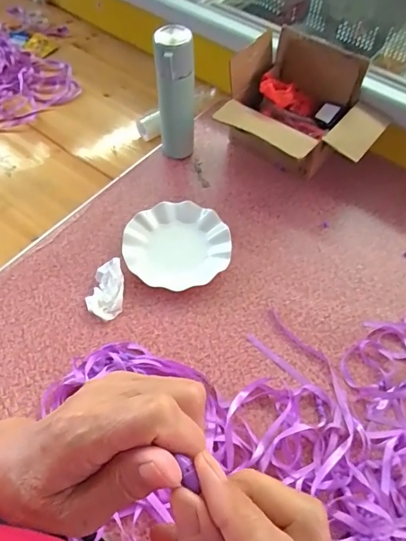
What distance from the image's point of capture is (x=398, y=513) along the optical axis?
53.2cm

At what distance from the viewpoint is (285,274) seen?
73.2 cm

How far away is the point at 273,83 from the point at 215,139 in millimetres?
175

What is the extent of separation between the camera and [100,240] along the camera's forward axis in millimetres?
767

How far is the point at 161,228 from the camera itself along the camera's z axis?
76.8 cm

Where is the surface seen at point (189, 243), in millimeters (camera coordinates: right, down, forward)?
(-25, -48, 755)

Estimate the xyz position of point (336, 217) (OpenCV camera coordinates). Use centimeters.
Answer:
(25.1, -10.0, 79.8)

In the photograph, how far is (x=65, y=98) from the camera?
1.022 m

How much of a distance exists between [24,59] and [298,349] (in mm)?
995

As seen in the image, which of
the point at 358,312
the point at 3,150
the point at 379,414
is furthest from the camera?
the point at 3,150

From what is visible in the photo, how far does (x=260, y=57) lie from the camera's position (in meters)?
0.814

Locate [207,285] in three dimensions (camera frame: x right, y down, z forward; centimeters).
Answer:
(0.7, 2.5, 71.3)

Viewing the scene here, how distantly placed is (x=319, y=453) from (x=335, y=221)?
1.356 ft

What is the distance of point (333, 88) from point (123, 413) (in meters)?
0.799

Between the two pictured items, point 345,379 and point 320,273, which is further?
point 320,273

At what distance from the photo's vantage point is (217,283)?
720mm

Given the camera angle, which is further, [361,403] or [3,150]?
[3,150]

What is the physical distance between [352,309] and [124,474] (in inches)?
23.08

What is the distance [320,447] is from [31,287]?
1.682 feet

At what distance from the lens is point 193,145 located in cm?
87.5

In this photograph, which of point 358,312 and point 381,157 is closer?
point 358,312

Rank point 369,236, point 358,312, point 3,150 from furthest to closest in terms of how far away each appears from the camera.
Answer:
1. point 3,150
2. point 369,236
3. point 358,312

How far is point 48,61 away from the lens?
1.080 meters
